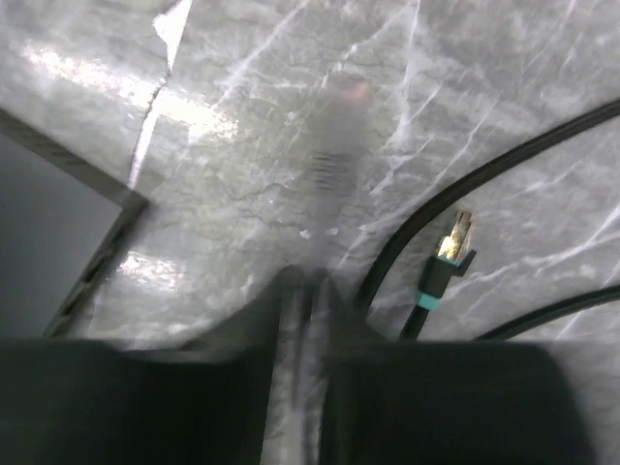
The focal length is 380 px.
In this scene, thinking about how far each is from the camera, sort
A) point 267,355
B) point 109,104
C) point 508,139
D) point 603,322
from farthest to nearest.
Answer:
1. point 603,322
2. point 508,139
3. point 109,104
4. point 267,355

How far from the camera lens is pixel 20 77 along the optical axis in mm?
132

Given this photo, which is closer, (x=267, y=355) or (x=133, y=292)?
(x=267, y=355)

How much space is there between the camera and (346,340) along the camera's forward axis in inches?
3.13

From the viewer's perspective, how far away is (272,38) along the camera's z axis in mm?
140

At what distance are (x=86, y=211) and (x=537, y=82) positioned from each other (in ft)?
0.576

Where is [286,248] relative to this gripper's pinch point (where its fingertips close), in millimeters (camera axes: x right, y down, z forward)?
(-7, -11, 5)

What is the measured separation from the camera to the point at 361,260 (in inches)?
6.27

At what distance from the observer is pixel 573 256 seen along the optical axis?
0.563 feet

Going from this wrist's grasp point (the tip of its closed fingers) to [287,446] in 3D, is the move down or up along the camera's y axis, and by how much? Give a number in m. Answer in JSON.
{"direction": "down", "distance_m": 0.079}

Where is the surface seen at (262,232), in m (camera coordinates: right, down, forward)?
(-0.022, 0.001, 0.152)

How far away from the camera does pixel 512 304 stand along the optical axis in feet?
0.565

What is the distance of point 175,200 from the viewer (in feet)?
0.479

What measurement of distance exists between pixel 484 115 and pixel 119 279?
0.160 meters

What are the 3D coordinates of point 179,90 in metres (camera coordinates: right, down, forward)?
(-0.051, -0.051, 0.139)

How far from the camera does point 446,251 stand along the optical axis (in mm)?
150

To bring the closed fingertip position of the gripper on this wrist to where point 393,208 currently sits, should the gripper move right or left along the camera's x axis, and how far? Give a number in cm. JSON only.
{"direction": "right", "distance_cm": 3.7}

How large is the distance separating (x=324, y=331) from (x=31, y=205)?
4.50 inches

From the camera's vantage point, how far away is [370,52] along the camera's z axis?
0.145 meters

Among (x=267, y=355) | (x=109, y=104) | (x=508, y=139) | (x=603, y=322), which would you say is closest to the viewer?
(x=267, y=355)

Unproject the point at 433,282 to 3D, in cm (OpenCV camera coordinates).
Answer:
(4.6, 2.1, 15.1)

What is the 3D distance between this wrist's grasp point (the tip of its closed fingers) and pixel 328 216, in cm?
2.7

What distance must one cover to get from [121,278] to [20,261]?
0.117 ft

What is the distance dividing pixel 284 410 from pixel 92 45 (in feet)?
0.532

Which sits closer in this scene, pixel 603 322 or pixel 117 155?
pixel 117 155

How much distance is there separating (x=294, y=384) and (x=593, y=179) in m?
0.159

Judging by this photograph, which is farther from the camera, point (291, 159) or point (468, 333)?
point (468, 333)
